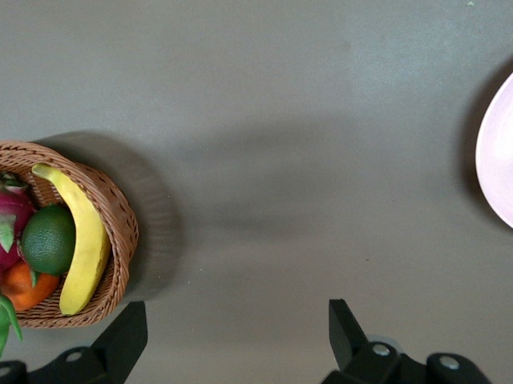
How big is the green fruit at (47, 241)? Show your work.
Real span ≈ 8.3 cm
Endpoints: (41, 272), (56, 205)
Apparent span = √((56 − 41)² + (272 − 205)²) = 69 px
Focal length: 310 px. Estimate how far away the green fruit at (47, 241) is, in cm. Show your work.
Depth = focal length × real span / apparent span = 310 × 8.3 / 69 = 37.3 cm
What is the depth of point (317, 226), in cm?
35.4
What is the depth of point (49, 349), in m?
0.529
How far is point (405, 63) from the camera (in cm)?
28.8
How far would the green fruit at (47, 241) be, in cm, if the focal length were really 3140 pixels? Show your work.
Depth = focal length × real span / apparent span = 3140 × 8.3 / 69 = 377.7 cm
